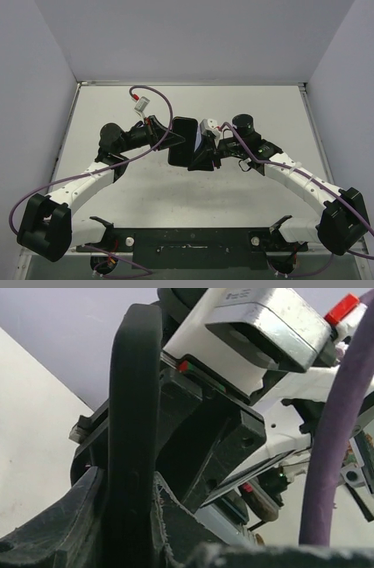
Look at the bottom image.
Quick sanity check: the case seen at (131,455) more than 0.06 m out from the camera?
Yep.

How far is the spot at (197,292) to the case seen at (131,455) in m?
0.177 m.

Tell me how far into the scene the spot at (254,292) sits, measured from the camera. [m]
0.168 m.

How far into the scene is the spot at (259,384), counting from the camera in m?
0.218 m.

Need to know the nearer one: the spot at (165,500) or the spot at (197,292).
The spot at (165,500).

Camera-to-spot at (53,298) range in m?
0.698 m.

